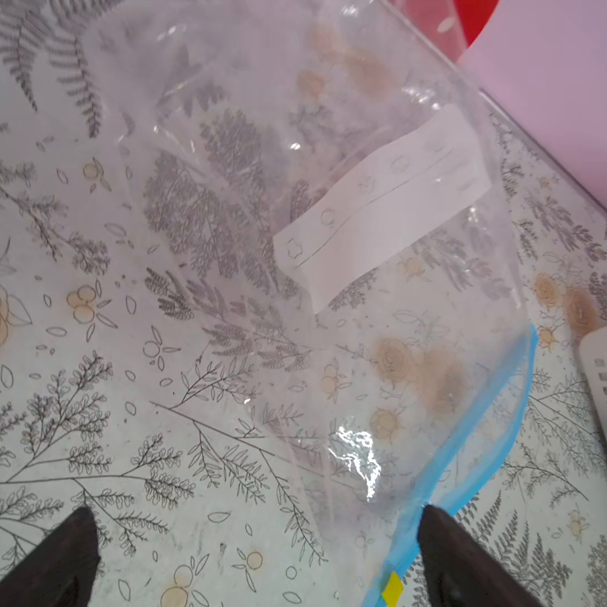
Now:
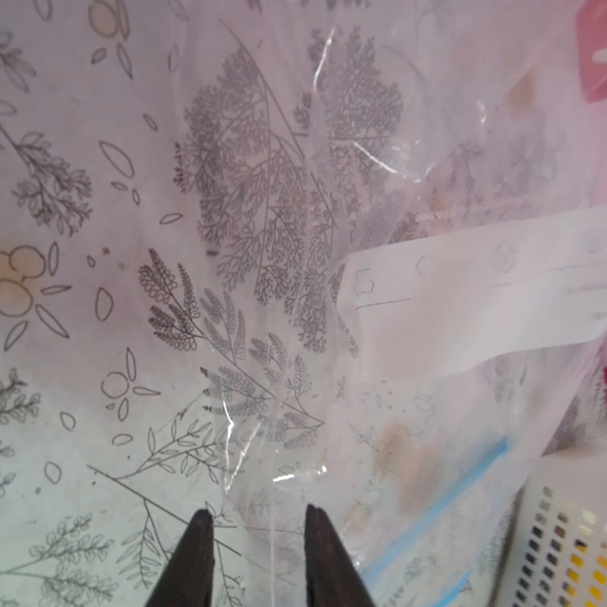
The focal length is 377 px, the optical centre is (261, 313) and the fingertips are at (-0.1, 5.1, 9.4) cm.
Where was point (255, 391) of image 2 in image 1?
[246, 335]
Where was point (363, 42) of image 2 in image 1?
[234, 114]
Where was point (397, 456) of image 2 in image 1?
[400, 365]
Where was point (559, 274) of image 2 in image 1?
[424, 175]
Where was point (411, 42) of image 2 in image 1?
[267, 99]
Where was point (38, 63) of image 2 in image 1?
[68, 202]
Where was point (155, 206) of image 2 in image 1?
[143, 245]
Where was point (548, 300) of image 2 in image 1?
[422, 195]
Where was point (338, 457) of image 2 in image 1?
[339, 373]
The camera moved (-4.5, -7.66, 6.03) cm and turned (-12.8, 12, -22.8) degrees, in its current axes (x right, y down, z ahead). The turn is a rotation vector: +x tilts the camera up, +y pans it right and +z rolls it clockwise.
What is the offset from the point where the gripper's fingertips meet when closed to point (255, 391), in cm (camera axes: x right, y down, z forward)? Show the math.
In image 1: (246, 335)
Lens distortion: small
Corrected for the turn = (246, 335) rotated by (12.8, -12, 22.8) degrees = (175, 227)
Parallax in y = 227 − 391 = -164 px
Pixels from centre = 227 − 313 = -86 px
Depth = (focal length × move down − pixels from centre × move ahead) ÷ parallax = (377 × (-7.66) − (-86) × 6.03) ÷ (-164) = (-2887.82 − (-518.58)) ÷ (-164) = -2369.24 ÷ (-164) = 14.4 cm
Right of the camera ≈ -0.2 cm
Down from the camera ≈ 2.8 cm
From the fingertips = (right, down, depth) − fingertips = (-0.2, 2.8, 14.4) − (-0.1, 5.1, 9.4) = (-0.1, -2.3, 5.0) cm
Would closing now pinch that exact spot? no
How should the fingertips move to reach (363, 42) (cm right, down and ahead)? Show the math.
In image 1: (234, 114)
Lens distortion: small, but non-square pixels can throw off triangulation
Estimated depth ≈ 14.5 cm
Right of the camera ≈ 3.9 cm
Down from the camera ≈ -9.7 cm
From the fingertips = (right, down, depth) − fingertips = (3.9, -9.7, 14.5) − (-0.1, 5.1, 9.4) = (4.0, -14.8, 5.1) cm
Would closing now pinch that exact spot? no
